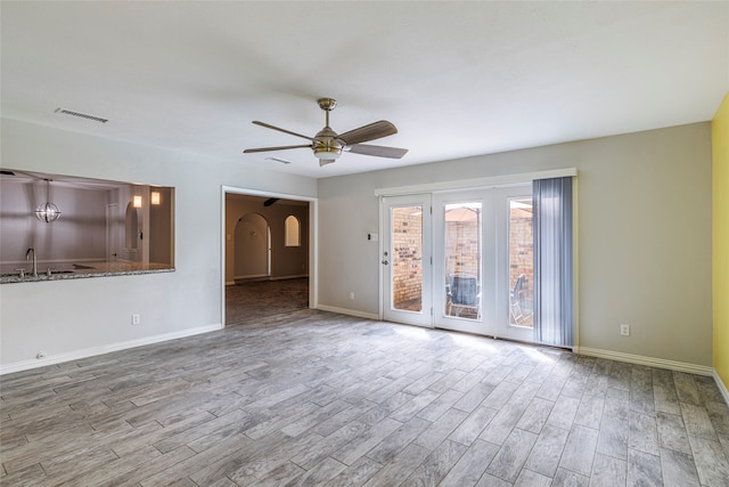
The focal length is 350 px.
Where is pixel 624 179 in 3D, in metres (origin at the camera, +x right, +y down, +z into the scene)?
(2.88, -0.71, 3.84)

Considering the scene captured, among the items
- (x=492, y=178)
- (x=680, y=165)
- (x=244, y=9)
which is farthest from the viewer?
(x=492, y=178)

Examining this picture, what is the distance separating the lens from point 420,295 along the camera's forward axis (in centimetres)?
546

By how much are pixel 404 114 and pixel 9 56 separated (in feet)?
9.61

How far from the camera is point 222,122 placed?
141 inches

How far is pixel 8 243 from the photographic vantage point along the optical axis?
584cm

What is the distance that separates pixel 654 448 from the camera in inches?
88.1

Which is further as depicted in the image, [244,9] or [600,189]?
[600,189]

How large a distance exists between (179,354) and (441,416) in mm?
3125

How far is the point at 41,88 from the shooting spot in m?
2.79

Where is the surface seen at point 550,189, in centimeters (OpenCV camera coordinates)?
(227, -65, 422)

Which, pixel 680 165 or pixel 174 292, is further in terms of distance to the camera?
pixel 174 292

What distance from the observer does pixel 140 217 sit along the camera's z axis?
19.5 feet

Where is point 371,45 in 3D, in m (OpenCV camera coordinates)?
(0.05, -1.23, 2.15)

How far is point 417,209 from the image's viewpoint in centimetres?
547

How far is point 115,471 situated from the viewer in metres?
2.01

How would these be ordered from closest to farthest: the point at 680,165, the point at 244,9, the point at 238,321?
the point at 244,9, the point at 680,165, the point at 238,321

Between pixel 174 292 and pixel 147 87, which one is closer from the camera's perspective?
pixel 147 87

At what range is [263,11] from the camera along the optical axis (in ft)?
6.05

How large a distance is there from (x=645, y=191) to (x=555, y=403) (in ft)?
8.28

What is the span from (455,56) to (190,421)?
3.18 meters

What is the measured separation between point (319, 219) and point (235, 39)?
15.4ft

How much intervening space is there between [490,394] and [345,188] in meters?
4.27
